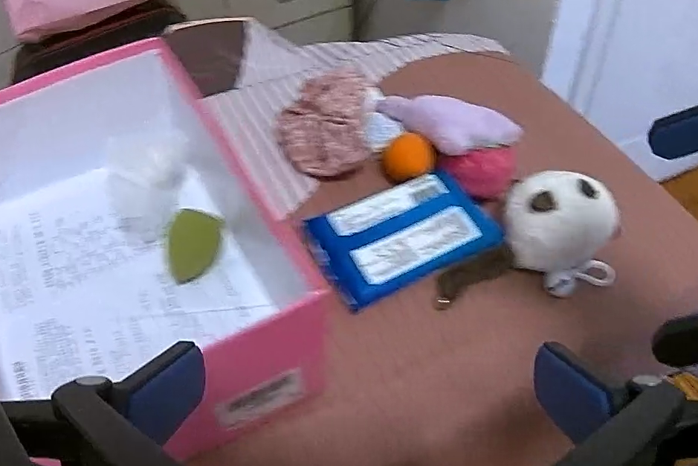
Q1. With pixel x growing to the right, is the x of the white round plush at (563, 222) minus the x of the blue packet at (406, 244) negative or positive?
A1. Positive.

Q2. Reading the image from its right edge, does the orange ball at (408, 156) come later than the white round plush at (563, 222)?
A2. Yes.

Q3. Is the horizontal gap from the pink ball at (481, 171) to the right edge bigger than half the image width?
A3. No.

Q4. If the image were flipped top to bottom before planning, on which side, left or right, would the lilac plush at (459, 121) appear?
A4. Right.

